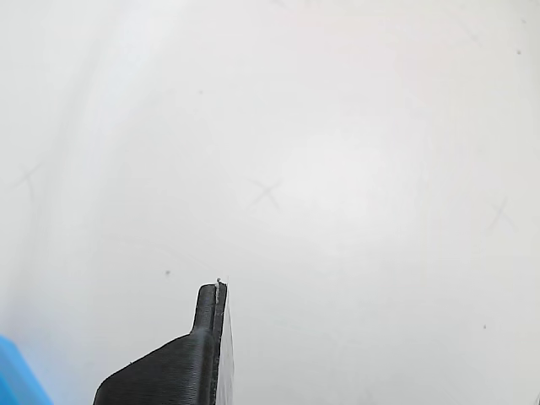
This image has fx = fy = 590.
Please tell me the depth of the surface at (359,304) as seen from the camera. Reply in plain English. The range from the camera to the surface at (359,304) is 31.0 centimeters.
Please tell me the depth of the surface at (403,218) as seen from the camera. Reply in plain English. The range from the camera to the surface at (403,218) is 33.5 centimeters.
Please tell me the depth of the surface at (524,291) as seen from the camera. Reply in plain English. The range from the camera to the surface at (524,291) is 32.8 centimeters.
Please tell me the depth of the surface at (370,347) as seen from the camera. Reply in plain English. The range from the camera to the surface at (370,347) is 30.0 centimeters.
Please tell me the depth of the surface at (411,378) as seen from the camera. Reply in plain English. The range from the camera to the surface at (411,378) is 29.6 centimeters.
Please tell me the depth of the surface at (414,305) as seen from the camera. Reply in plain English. The range from the camera to the surface at (414,305) is 31.4 centimeters.
